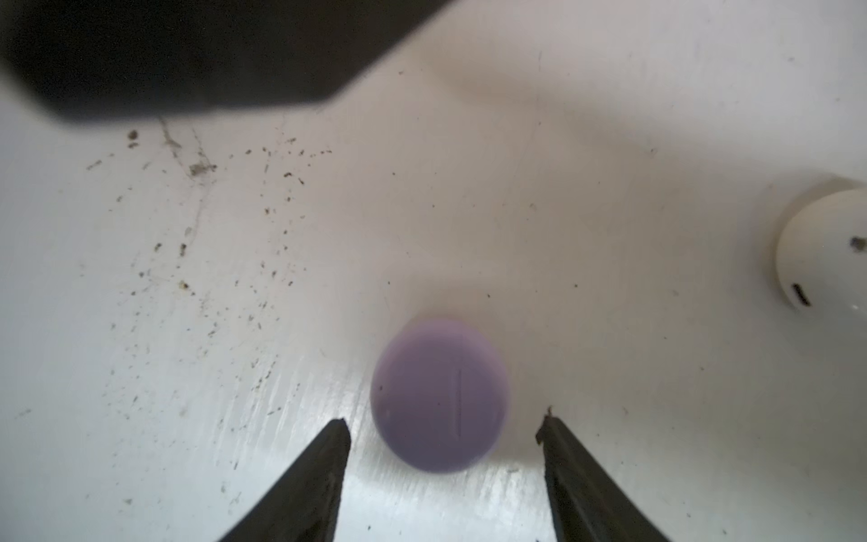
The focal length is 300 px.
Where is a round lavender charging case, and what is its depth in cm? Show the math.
Pixel: (440, 382)
Endpoints: (370, 395), (508, 395)
Size in pixels = 508 - 370 = 138 px
Real size ≈ 4.7 cm
Depth = focal length × real size / size in pixels = 300 × 4.7 / 138 = 10.2 cm
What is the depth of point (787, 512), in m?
0.117
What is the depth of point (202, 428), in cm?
12.1
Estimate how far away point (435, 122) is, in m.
0.127
